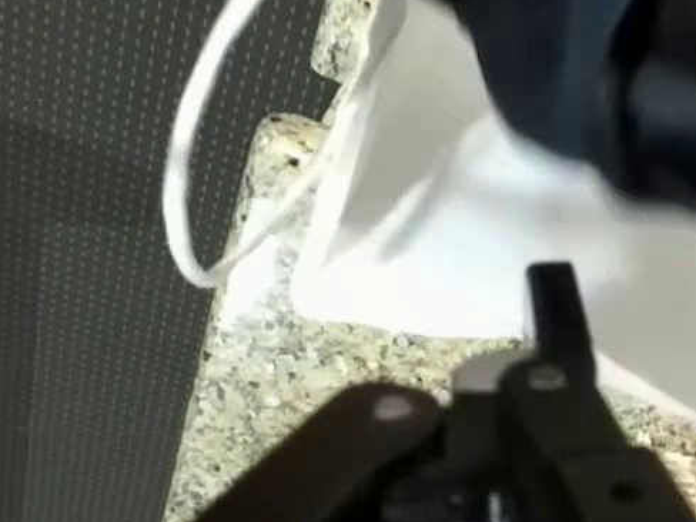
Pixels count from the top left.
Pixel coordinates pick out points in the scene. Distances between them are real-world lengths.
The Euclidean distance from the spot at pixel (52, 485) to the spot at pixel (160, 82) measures 1.25 metres.
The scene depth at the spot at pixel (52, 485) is 2.65 metres.
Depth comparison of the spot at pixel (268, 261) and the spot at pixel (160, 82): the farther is the spot at pixel (160, 82).
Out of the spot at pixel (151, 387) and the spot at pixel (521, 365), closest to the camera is the spot at pixel (521, 365).
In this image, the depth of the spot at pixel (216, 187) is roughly 1.92 metres.
